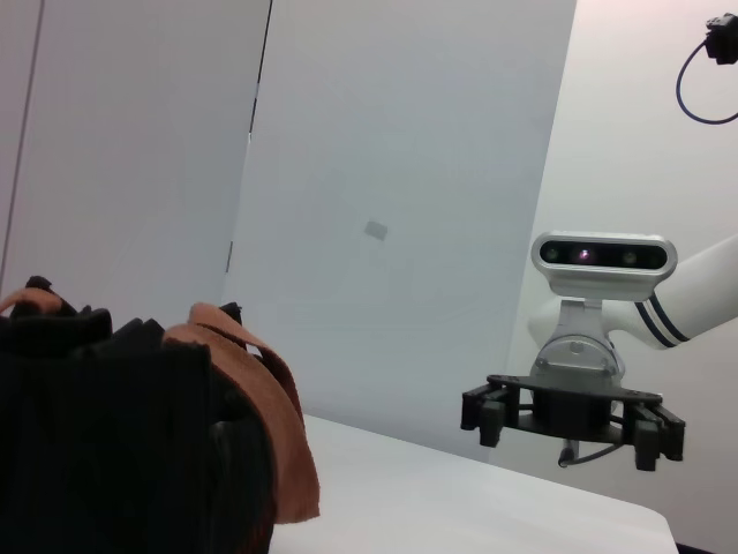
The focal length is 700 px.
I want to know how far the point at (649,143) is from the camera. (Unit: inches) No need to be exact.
83
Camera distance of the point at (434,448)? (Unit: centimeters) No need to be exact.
95
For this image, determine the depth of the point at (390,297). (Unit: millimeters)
964
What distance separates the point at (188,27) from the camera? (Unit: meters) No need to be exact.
0.82
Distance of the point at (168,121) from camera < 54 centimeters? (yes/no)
No
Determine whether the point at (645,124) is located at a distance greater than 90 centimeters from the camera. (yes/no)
Yes
